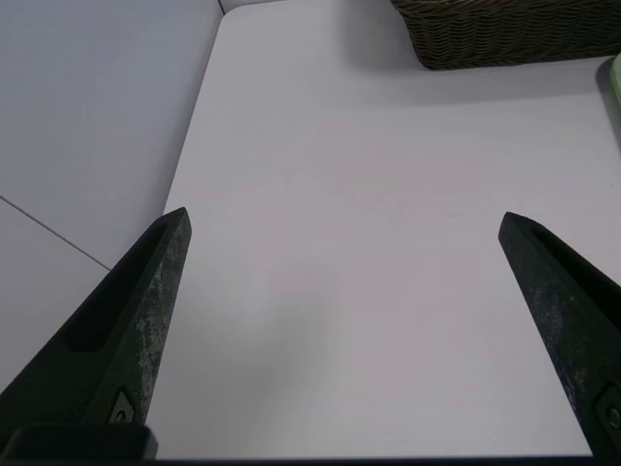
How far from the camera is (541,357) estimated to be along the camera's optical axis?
0.284m

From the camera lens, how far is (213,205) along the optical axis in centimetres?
40.6

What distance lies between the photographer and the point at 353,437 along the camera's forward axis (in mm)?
283

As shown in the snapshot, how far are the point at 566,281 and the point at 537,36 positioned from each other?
0.374m

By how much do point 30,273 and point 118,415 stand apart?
26.5cm

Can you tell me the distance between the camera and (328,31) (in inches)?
19.77

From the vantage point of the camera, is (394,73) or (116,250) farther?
(394,73)

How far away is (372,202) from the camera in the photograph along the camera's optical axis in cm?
37.1

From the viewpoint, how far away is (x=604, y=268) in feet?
0.999

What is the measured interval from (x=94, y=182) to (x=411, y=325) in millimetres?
279

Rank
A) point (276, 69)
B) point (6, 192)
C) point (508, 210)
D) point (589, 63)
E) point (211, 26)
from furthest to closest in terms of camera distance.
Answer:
point (211, 26) > point (276, 69) > point (589, 63) > point (508, 210) > point (6, 192)

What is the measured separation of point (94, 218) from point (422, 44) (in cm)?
33.8

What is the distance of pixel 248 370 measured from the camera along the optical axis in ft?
1.050

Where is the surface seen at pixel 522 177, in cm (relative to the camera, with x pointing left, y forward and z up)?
(-18.2, 35.5, 4.8)

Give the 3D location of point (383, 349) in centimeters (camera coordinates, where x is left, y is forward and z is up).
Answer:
(-5.4, 30.7, -8.6)

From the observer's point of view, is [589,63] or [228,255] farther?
[589,63]

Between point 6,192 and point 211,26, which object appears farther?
point 211,26

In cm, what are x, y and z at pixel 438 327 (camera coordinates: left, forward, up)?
(-9.5, 30.8, -7.0)

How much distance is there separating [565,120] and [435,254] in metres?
0.182

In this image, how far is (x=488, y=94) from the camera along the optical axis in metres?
0.406

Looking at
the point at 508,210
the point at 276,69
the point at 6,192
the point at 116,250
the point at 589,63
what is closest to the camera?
the point at 6,192

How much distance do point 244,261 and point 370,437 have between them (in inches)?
6.84

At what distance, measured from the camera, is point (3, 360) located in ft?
0.876
